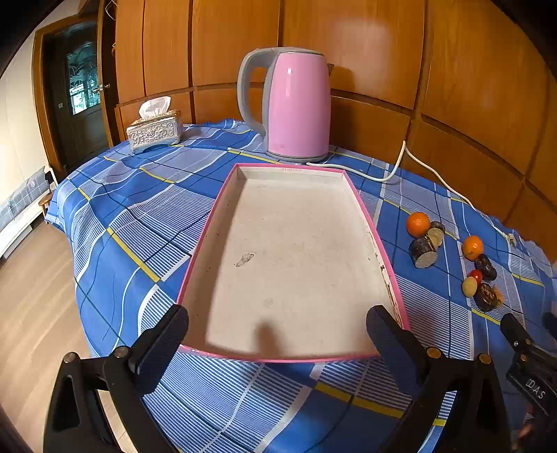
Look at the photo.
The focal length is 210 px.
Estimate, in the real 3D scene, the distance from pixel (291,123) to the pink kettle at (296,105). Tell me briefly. 3.9 cm or so.
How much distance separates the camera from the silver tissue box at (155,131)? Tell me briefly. The camera is 49.9 cm from the silver tissue box at (155,131).
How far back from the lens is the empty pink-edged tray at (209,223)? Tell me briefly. It's about 23.1 cm away.
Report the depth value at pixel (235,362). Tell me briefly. 15.1 cm, roughly.
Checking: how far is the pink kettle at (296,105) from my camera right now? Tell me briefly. 33.8 cm or so.
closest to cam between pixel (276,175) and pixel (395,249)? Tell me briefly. pixel (395,249)
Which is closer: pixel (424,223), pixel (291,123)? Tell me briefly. The nearer one is pixel (424,223).
